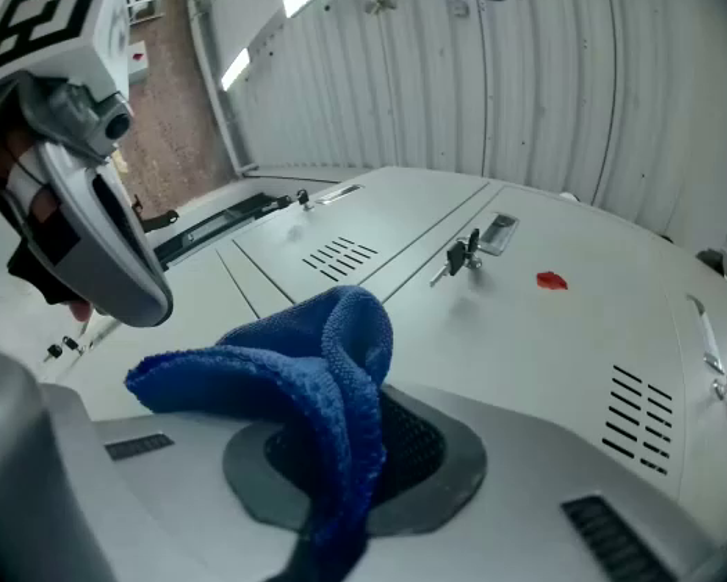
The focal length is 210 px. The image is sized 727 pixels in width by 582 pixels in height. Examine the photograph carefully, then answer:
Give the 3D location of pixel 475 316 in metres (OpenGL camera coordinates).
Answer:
(0.084, -0.020, -0.147)

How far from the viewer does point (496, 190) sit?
11.88 inches

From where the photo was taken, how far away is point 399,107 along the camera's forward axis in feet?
4.134

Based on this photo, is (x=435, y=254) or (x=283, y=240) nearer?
(x=435, y=254)

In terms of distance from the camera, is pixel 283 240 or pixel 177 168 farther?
pixel 177 168

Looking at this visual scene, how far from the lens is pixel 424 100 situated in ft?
3.649

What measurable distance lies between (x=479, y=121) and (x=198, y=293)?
5.314ft

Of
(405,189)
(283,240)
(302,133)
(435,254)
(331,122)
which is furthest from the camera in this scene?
(302,133)

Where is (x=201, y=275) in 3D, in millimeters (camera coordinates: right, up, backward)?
(-230, 19, -252)

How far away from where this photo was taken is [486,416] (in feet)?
0.327

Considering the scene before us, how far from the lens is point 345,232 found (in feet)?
0.869

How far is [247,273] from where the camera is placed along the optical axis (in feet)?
0.767

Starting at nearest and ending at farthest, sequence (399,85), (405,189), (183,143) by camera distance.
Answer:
(405,189) → (399,85) → (183,143)

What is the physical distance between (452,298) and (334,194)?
32.0 centimetres

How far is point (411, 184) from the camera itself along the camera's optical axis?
363 millimetres

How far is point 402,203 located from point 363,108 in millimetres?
1857

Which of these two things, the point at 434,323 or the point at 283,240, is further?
the point at 283,240

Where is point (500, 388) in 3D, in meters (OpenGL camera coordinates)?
(0.081, -0.060, -0.108)

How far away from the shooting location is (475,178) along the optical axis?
35.5 cm

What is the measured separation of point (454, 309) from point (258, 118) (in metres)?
4.050

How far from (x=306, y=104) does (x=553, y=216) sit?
8.795ft

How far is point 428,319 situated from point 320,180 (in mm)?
2312

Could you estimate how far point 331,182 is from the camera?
193.6 cm
